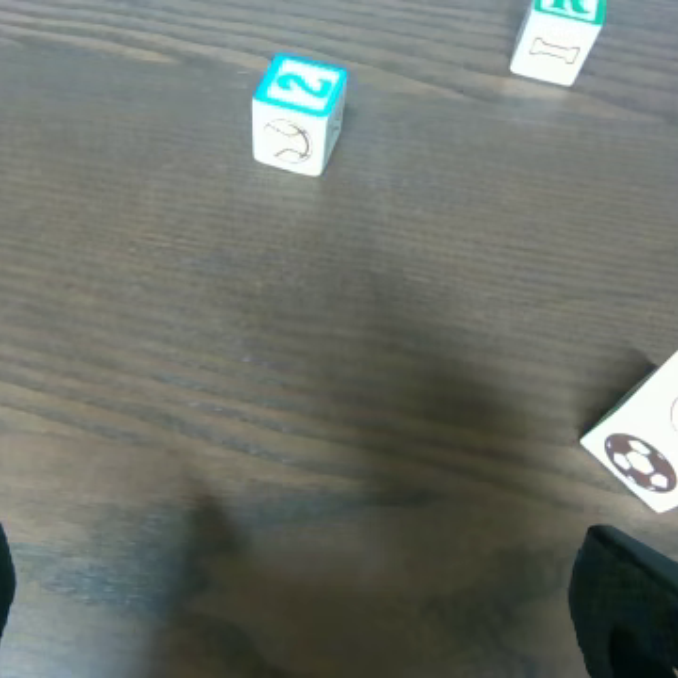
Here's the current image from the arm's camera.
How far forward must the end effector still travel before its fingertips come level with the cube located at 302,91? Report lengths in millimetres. 171 millimetres
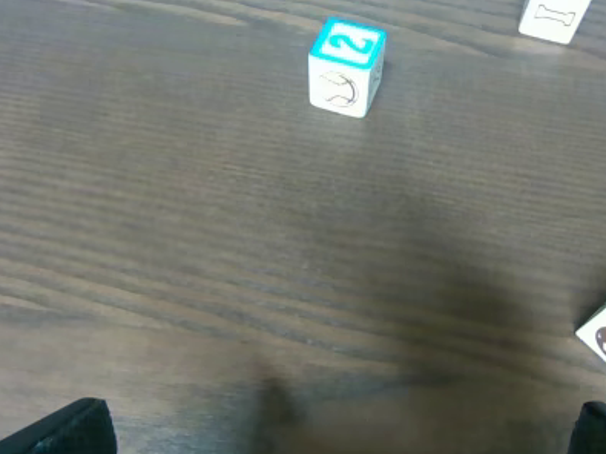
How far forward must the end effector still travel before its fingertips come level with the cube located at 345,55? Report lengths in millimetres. 167 millimetres
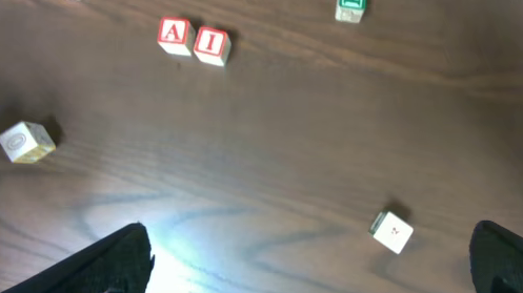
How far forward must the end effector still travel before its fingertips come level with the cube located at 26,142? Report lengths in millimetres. 232 millimetres
